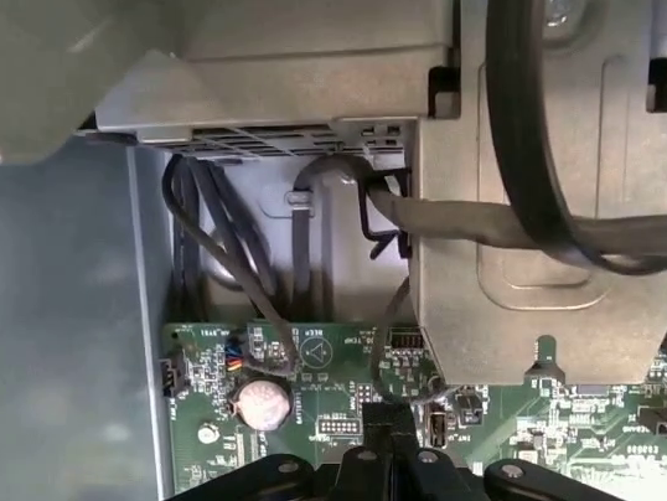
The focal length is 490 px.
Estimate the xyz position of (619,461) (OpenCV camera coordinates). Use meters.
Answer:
(0.108, 0.080, 0.177)

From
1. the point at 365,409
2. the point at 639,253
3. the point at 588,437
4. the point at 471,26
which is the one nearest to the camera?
the point at 639,253

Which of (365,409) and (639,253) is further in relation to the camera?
(365,409)

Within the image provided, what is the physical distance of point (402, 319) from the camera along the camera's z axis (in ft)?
0.604

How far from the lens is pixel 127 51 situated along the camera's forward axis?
0.245 feet

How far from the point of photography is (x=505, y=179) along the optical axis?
62 mm

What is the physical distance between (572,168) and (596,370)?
0.040 metres

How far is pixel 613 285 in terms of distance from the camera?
3.61 inches

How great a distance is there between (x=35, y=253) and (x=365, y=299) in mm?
128

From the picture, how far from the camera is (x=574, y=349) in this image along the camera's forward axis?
3.69 inches

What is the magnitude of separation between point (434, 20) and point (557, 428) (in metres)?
0.154

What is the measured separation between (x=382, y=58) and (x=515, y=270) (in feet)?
0.156

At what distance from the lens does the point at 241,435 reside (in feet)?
0.625

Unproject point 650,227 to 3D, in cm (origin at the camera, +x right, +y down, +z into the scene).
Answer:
(4.3, -0.3, 6.6)

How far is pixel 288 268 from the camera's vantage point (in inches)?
7.79

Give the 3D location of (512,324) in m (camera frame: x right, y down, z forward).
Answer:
(0.035, 0.014, 0.094)

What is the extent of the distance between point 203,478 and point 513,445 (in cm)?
12.3

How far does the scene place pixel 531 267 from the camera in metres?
0.092

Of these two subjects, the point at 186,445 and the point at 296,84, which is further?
the point at 186,445

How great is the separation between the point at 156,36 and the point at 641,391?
0.190 m

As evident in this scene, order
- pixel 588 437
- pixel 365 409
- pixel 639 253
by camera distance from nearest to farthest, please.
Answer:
pixel 639 253 → pixel 365 409 → pixel 588 437

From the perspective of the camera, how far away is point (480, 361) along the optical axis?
0.095 m
